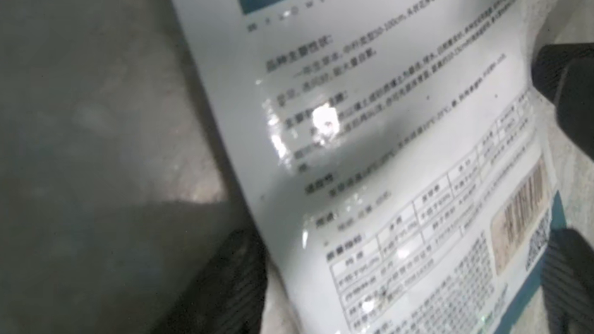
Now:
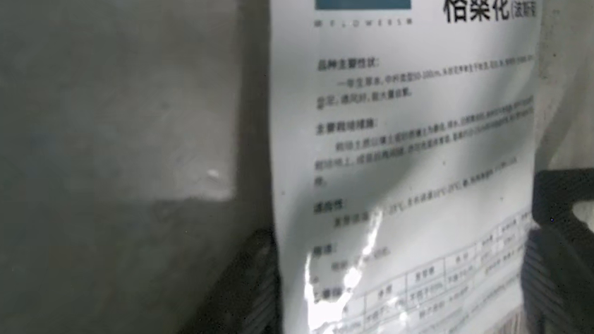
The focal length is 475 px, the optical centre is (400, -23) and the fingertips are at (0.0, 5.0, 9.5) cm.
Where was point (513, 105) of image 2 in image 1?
[493, 6]
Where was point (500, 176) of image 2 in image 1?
[491, 78]
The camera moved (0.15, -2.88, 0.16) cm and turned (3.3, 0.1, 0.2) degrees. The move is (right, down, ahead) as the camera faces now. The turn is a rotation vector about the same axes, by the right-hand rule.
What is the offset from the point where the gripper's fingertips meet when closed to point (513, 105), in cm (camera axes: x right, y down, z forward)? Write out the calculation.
Match in image 1: (493, 6)
Lens distortion: small, but non-square pixels can throw off triangulation
Estimated depth ≈ 15.4 cm
Right of the camera ≈ 3.6 cm
Down from the camera ≈ 3.9 cm
From the fingertips = (right, down, depth) - fingertips = (3.6, 3.9, 15.4) - (0.0, 5.0, 9.5) = (3.6, -1.1, 5.9) cm
Would closing now pinch that exact spot? no
